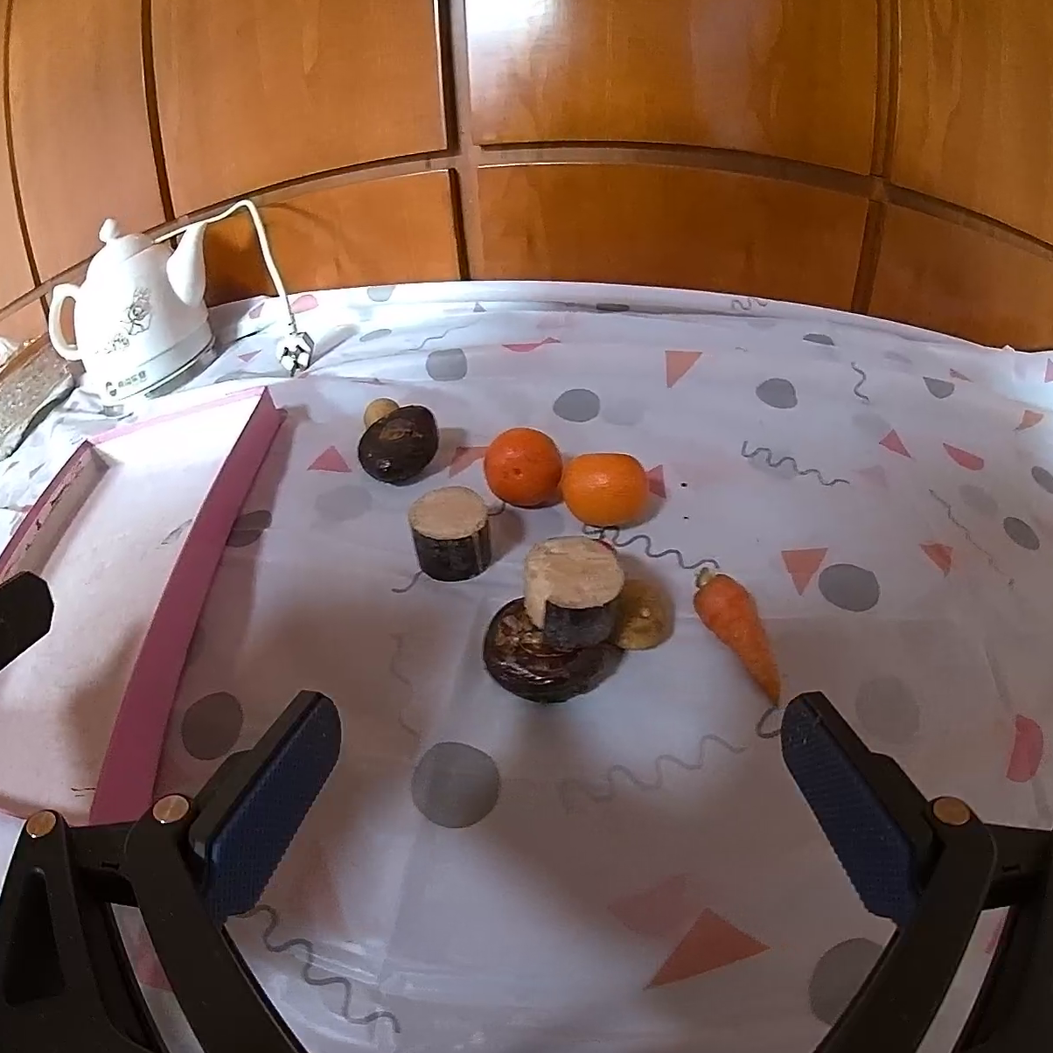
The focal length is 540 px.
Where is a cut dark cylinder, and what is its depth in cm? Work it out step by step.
Position in the image: (447, 521)
Edge pixels: (441, 489), (462, 579)
Apparent size = √((462 − 441)² + (579 − 489)²) = 92 px
Real size ≈ 4.2 cm
Distance = focal length × real size ÷ apparent size = 540 × 4.2 ÷ 92 = 24.7 cm
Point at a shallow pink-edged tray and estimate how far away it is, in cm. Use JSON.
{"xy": [126, 533], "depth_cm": 25.6}
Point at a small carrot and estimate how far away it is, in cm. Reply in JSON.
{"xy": [724, 604], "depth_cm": 20.6}
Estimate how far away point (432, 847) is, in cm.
14.6
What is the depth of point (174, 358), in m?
0.415
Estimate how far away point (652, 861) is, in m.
0.143
